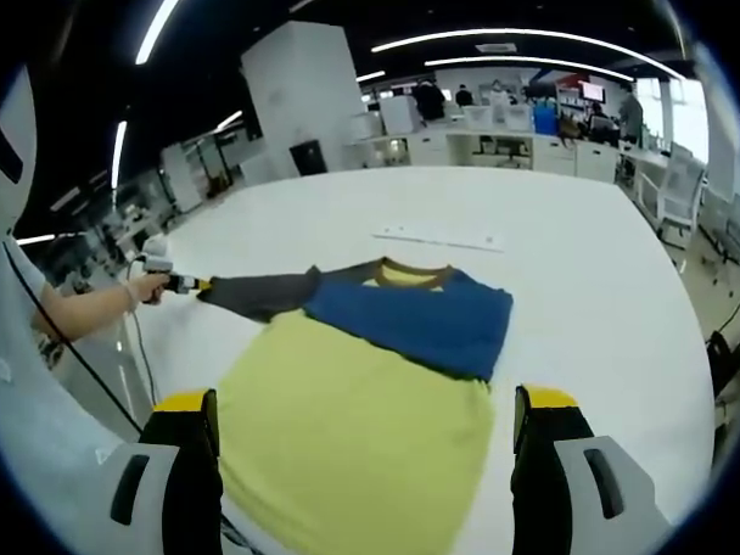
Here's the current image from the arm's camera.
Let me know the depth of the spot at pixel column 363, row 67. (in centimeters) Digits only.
431.6
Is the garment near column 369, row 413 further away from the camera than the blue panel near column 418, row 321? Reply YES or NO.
NO
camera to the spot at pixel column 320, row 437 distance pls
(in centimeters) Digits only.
23.6
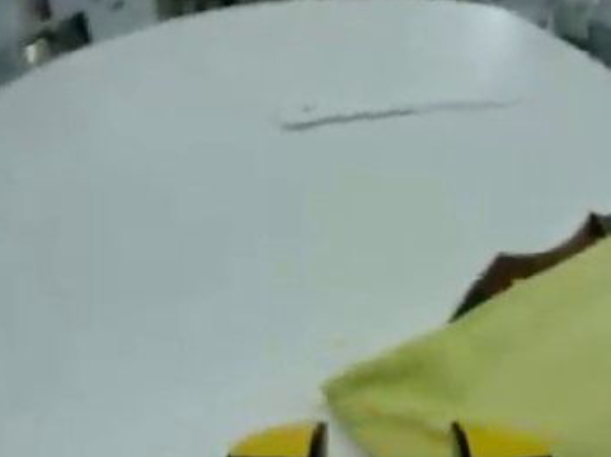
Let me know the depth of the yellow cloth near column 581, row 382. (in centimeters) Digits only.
15.3
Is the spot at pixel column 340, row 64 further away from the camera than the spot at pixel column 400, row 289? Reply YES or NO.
YES
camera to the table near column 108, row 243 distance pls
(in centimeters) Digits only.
25.1
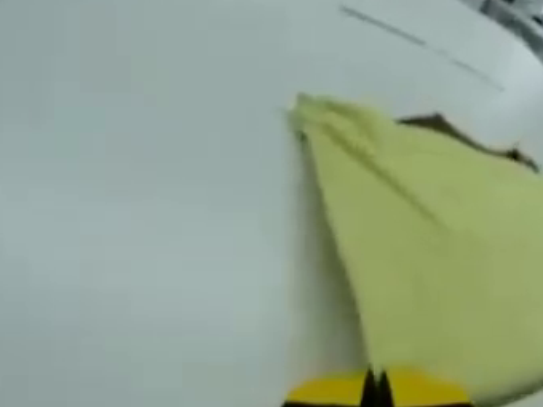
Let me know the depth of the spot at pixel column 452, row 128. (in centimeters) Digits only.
27.0
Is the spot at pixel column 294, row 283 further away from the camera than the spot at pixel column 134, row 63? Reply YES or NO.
NO
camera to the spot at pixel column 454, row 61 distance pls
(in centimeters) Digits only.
41.1
